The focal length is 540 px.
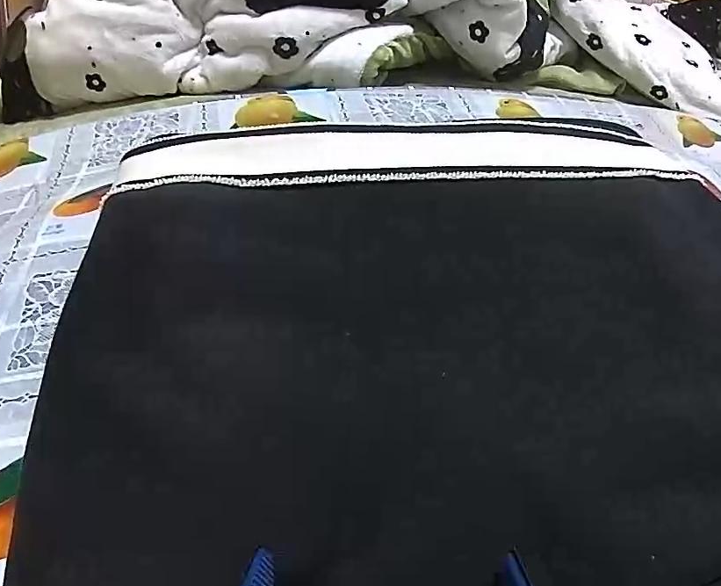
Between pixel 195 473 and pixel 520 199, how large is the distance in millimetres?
180

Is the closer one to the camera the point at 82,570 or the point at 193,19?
the point at 82,570

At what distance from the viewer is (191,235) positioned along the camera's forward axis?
0.216m

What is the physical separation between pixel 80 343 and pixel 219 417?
6.7cm

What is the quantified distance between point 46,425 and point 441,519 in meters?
0.126

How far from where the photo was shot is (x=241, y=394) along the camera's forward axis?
0.161 m

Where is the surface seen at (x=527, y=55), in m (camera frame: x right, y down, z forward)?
(0.188, -0.291, 0.581)

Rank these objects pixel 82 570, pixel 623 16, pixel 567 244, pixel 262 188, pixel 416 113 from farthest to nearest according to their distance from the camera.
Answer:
1. pixel 623 16
2. pixel 416 113
3. pixel 262 188
4. pixel 567 244
5. pixel 82 570

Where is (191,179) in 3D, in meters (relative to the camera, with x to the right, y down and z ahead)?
(-0.079, -0.056, 0.246)

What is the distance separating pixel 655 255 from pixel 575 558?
14.7cm

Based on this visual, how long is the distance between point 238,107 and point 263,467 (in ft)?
1.310

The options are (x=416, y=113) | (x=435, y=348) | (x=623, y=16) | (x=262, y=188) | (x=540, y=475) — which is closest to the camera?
(x=540, y=475)

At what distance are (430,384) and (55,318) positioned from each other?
19.2 centimetres

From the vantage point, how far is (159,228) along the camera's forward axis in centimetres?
22.1

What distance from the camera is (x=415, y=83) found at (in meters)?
0.568

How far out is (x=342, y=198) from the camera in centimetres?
23.7

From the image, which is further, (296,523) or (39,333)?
(39,333)

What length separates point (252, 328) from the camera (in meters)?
0.182

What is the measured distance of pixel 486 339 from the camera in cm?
18.0

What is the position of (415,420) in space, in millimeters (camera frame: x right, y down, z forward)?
(16, 37, 156)

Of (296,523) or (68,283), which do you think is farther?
(68,283)

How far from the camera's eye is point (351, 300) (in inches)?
7.64

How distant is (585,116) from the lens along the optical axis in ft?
1.783
